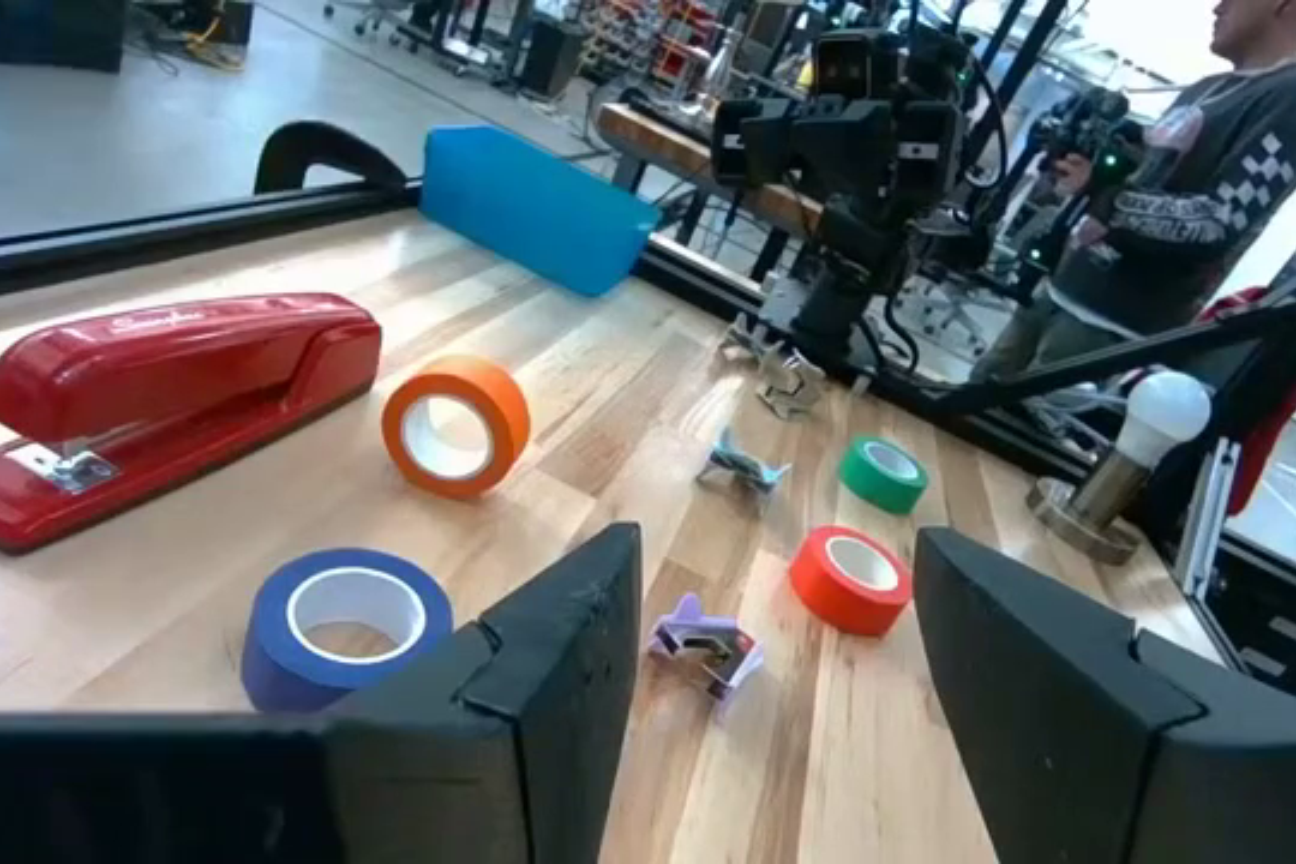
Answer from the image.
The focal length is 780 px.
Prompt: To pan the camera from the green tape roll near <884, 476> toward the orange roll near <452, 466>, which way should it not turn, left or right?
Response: Right

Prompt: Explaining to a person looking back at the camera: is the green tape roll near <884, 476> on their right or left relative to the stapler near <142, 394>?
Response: Left

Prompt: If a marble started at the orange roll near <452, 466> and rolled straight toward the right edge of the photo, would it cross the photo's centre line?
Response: Yes

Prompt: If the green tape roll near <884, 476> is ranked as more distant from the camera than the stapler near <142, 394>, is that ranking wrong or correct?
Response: Correct

